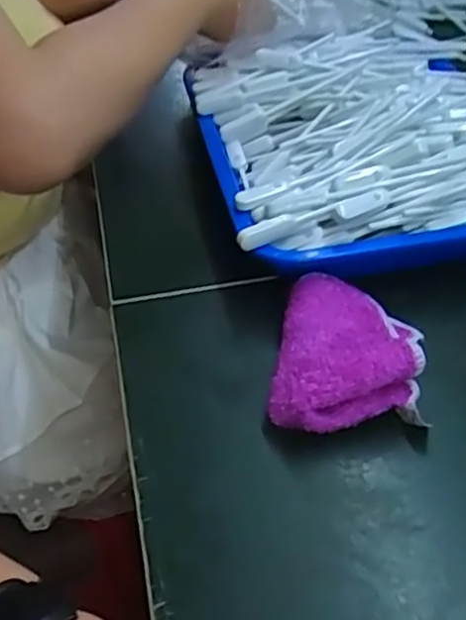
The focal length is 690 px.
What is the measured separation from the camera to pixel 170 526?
1.209 feet

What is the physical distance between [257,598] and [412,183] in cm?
31.6

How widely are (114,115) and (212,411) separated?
0.761 ft

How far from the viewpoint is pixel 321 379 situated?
0.399m

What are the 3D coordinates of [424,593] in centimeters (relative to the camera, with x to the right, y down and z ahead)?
(9.7, 14.3, 33.6)

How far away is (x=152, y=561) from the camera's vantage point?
1.162 ft

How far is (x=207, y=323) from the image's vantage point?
19.73 inches

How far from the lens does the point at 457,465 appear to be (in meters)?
0.397

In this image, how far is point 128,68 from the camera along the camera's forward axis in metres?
0.516

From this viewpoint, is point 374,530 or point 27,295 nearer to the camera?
point 374,530

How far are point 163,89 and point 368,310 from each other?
1.404 ft

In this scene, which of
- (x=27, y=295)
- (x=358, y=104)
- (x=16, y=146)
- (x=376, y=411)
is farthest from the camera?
(x=27, y=295)

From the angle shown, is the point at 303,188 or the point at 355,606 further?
the point at 303,188

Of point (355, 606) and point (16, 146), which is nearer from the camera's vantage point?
point (355, 606)

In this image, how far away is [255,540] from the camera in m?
0.365

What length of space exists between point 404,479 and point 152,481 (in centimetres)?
14.6

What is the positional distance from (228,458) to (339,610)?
0.112m

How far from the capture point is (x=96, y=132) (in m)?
0.505

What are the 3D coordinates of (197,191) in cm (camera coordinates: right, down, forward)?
(-4.1, -13.9, 83.0)

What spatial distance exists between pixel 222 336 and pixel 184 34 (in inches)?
10.15

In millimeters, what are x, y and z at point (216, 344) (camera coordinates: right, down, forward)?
(-11, 24, 484)

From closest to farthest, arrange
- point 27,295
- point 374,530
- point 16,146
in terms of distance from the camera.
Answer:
point 374,530
point 16,146
point 27,295

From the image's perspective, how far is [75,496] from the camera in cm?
71.0
